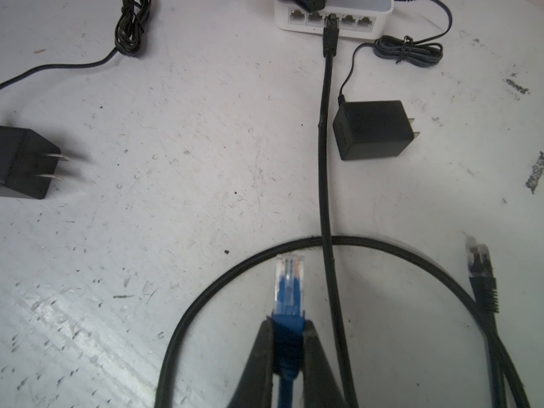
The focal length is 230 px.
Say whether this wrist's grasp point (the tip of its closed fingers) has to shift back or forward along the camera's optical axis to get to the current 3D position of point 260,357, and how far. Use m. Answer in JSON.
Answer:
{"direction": "back", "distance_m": 0.022}

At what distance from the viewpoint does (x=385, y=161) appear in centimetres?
18.5

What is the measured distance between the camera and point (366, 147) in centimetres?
16.3

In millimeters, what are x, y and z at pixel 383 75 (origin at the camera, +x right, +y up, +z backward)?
(106, 114, -209)

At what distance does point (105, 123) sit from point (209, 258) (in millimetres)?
121

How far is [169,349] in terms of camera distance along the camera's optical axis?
5.38 inches

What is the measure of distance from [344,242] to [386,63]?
17.4 cm

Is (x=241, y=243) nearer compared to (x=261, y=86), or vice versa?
(x=241, y=243)

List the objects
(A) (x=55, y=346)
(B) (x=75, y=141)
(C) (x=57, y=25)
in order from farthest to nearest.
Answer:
(C) (x=57, y=25) > (B) (x=75, y=141) > (A) (x=55, y=346)

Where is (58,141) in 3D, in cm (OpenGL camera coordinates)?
(-14.7, 4.1, -16.8)

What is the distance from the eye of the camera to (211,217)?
6.36 inches

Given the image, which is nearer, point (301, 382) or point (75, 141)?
point (301, 382)

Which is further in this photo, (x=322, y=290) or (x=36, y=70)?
(x=36, y=70)

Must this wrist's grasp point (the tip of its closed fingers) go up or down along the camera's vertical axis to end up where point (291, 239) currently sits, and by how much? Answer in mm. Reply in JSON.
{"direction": "up", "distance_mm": 26}

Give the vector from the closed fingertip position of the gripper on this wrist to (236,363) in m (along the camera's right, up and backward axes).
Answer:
(-0.026, -0.040, -0.044)

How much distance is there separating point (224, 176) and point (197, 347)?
10.3 cm

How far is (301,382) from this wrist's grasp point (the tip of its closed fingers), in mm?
68

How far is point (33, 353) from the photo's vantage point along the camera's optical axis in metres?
0.14

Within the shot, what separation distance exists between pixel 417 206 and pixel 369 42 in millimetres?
159

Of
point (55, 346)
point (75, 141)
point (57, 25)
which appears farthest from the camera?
point (57, 25)

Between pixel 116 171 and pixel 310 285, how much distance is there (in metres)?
0.15

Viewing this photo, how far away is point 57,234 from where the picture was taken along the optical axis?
0.499 feet

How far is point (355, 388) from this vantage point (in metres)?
0.14

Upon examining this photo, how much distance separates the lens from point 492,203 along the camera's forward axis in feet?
0.60

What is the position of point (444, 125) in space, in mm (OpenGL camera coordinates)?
(159, 68, -200)

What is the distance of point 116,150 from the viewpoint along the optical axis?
0.557 feet

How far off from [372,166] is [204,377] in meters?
0.18
